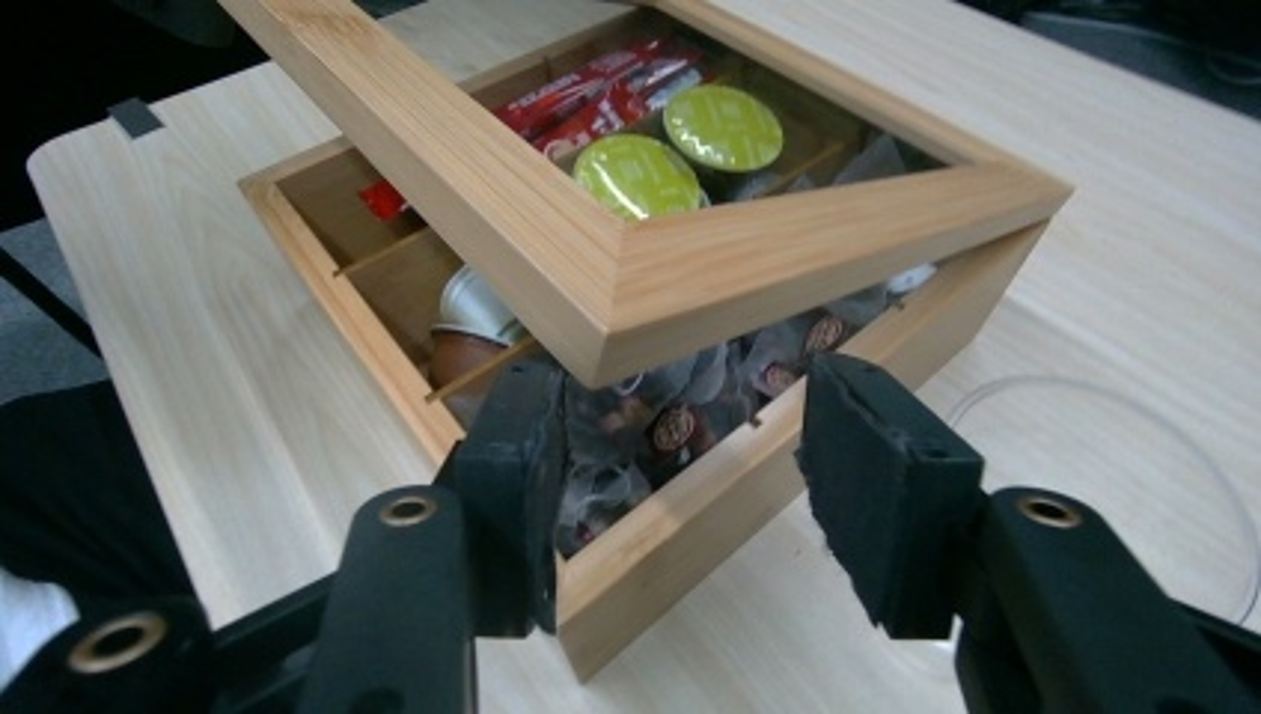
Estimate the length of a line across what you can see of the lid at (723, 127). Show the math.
True size ≈ 5.1 cm
Edge pixels: (668, 109), (781, 147)
Size in pixels = √((781 − 668)² + (147 − 109)²) = 119 px
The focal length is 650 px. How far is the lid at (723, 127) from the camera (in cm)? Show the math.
Distance = focal length × true size / size in pixels = 650 × 5.1 / 119 = 27.9 cm
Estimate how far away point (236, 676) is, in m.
0.059
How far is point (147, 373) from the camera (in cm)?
29.9
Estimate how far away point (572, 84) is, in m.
0.289
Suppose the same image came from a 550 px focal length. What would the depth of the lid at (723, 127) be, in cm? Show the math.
Distance = focal length × true size / size in pixels = 550 × 5.1 / 119 = 23.6 cm
